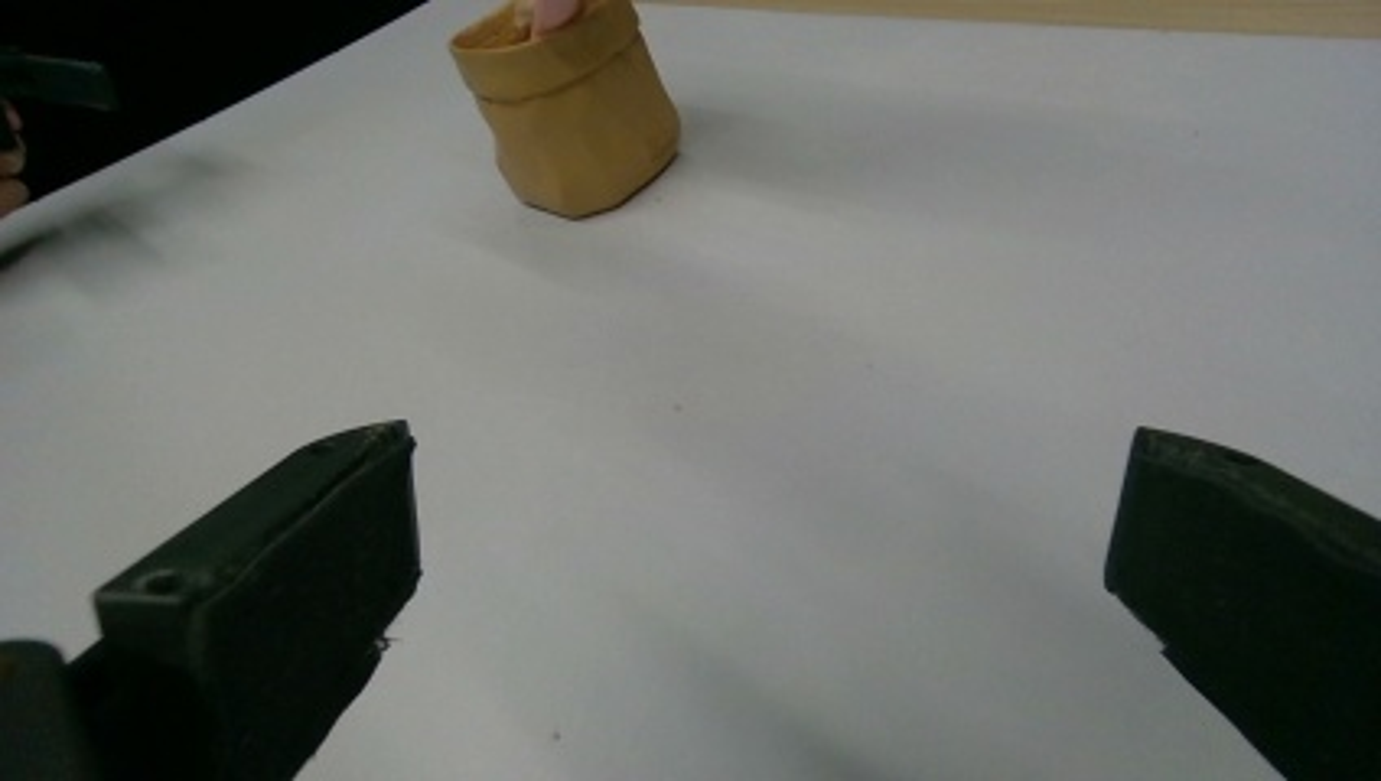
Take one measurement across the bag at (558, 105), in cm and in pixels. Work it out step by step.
Physical size ≈ 7.3 cm
Edge pixels: (494, 132), (653, 67)
Apparent size = √((653 − 494)² + (132 − 67)²) = 172 px
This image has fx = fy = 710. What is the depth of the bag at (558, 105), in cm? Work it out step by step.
Depth = focal length × physical size ÷ apparent size = 710 × 7.3 ÷ 172 = 30.1 cm
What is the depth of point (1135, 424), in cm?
18.2
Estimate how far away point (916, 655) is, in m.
0.16
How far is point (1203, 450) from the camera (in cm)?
7.7
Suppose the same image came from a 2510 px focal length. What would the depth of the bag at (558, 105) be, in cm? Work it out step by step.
Depth = focal length × physical size ÷ apparent size = 2510 × 7.3 ÷ 172 = 106.5 cm
